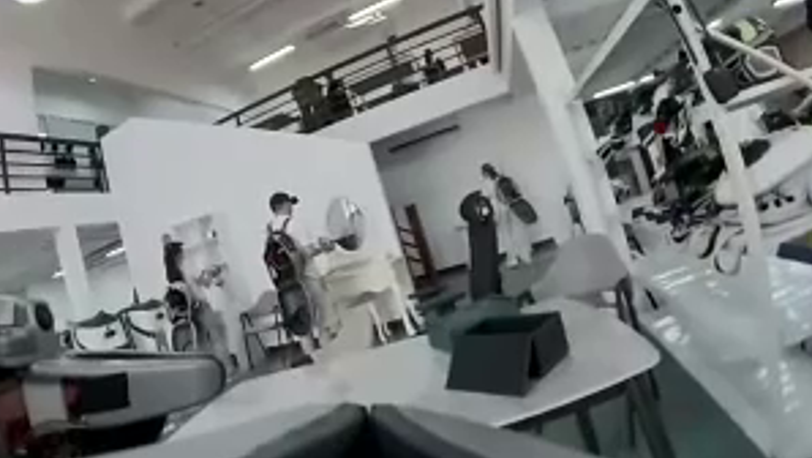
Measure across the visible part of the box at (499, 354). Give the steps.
Actual span ≈ 25.5 cm
Opposite edges: (450, 354), (568, 354)
Span in pixels = 568 - 450 = 118 px
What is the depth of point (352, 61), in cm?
641.2
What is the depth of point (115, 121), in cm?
688.5
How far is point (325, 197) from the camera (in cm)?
471.9
